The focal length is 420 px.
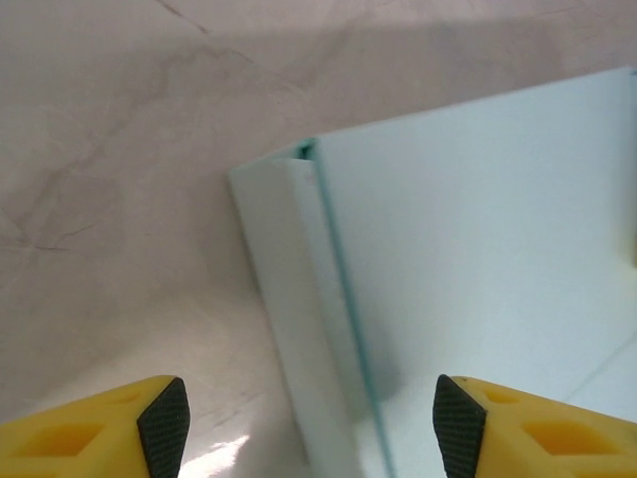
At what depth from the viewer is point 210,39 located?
0.113m

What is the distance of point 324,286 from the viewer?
9.3cm

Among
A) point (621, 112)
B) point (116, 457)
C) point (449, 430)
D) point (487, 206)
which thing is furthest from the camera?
point (621, 112)

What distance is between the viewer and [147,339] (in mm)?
108

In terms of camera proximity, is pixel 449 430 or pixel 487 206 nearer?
pixel 449 430

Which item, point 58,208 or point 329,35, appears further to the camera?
point 329,35

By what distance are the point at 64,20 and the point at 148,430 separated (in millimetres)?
93

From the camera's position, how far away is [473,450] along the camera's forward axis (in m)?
0.074

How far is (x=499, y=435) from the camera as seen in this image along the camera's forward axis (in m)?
0.065

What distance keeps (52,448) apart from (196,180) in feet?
0.227

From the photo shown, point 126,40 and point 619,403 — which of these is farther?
point 619,403

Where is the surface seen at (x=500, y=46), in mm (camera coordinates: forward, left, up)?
(177, -77, 82)

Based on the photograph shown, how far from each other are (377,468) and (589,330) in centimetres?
9.8

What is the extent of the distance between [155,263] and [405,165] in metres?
0.068

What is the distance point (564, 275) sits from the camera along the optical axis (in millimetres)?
138

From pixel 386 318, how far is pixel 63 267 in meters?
0.078

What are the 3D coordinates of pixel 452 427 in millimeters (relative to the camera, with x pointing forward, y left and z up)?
(84, -27, -38)

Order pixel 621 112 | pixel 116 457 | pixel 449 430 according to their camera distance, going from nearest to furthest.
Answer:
1. pixel 116 457
2. pixel 449 430
3. pixel 621 112

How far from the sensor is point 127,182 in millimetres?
104

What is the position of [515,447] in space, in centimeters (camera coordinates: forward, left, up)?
(6.1, -2.9, -3.1)

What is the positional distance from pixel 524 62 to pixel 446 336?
0.463ft

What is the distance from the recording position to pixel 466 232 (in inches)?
4.40

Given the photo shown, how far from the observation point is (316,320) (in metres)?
0.098
